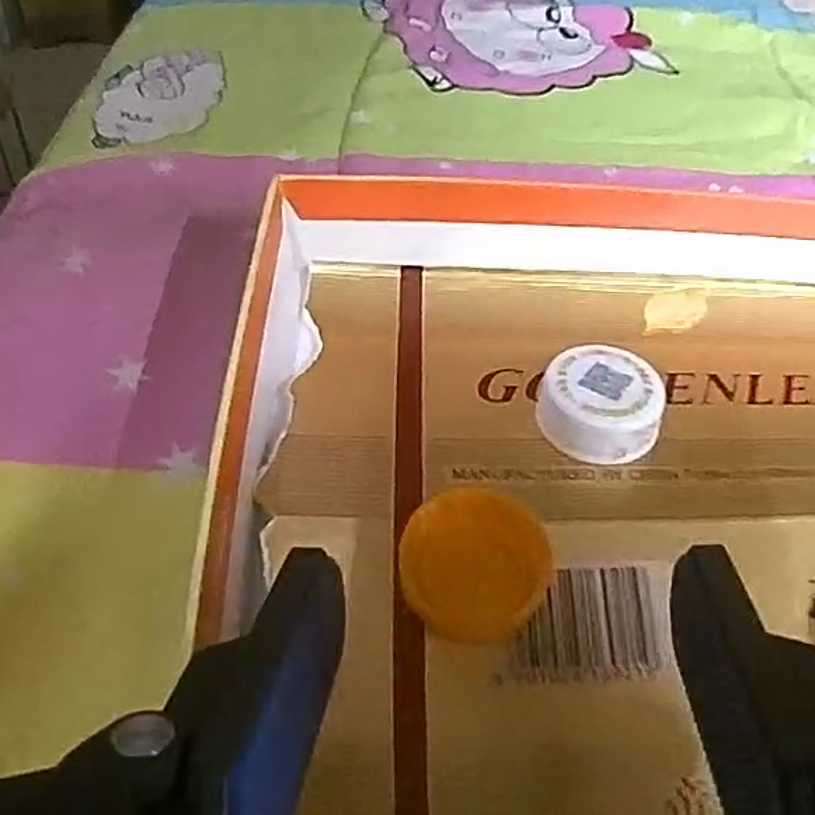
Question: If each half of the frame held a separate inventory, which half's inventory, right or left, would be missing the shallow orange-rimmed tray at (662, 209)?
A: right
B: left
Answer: B

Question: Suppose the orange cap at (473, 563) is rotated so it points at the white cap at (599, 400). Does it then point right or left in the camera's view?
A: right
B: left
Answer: A

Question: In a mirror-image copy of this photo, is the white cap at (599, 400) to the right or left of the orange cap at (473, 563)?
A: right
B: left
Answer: B

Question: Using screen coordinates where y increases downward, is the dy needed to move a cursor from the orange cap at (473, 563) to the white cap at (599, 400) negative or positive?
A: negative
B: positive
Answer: A

